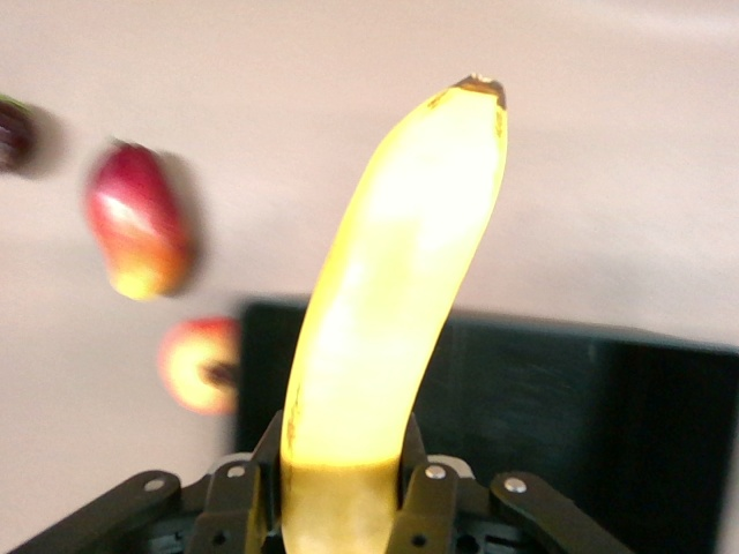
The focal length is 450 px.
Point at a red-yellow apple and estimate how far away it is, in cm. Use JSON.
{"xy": [199, 352], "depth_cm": 32.8}
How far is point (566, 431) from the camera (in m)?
0.36
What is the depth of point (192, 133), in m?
0.37
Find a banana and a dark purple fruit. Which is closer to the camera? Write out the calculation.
Banana: at (419, 210), depth ≈ 10.8 cm
Dark purple fruit: at (24, 135), depth ≈ 35.5 cm
Depths: 10.8 < 35.5
Answer: banana
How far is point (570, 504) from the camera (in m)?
0.10
